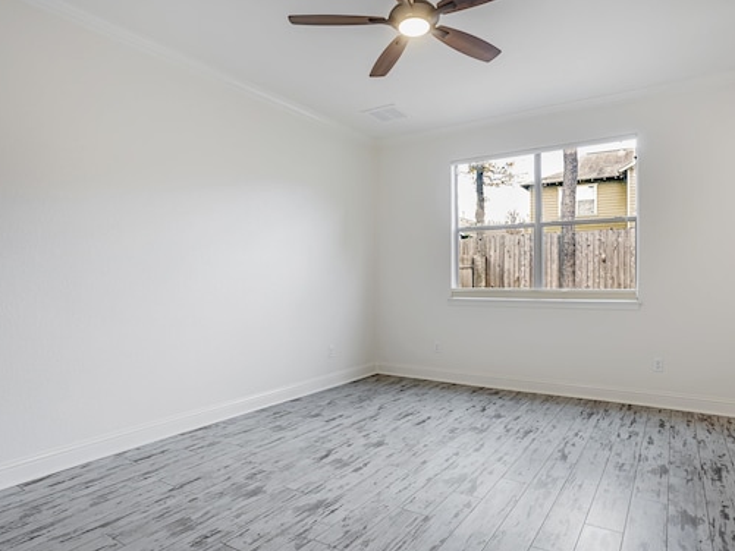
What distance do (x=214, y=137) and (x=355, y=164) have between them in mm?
1826

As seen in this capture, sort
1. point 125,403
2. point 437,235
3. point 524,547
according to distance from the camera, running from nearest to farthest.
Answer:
point 524,547
point 125,403
point 437,235

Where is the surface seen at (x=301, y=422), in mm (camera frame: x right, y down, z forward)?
(-510, 1166, 3553)

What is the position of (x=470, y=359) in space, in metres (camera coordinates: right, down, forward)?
(1.11, 0.90, 4.69)

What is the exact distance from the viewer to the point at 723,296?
3.40 meters

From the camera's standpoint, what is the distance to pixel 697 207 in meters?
3.52

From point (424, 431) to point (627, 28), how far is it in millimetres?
3066

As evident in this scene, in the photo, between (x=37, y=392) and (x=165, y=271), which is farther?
(x=165, y=271)

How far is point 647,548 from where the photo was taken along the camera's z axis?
5.68 feet

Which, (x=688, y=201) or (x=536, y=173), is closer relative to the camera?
(x=688, y=201)

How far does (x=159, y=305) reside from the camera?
130 inches

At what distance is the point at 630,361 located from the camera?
3.80 m

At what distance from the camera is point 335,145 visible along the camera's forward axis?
4890 millimetres

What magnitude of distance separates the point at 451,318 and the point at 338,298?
4.10ft

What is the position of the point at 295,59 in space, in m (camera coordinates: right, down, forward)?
(-0.52, -1.61, 3.43)

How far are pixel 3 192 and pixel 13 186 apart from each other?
6 cm

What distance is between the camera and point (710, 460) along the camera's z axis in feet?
8.42

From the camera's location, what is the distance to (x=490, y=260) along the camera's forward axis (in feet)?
15.6

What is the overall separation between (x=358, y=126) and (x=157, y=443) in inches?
140

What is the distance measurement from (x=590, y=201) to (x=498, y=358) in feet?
5.86

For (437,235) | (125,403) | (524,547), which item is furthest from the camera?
(437,235)

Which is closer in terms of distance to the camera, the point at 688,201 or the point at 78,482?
the point at 78,482

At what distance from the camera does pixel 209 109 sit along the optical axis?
3657 mm
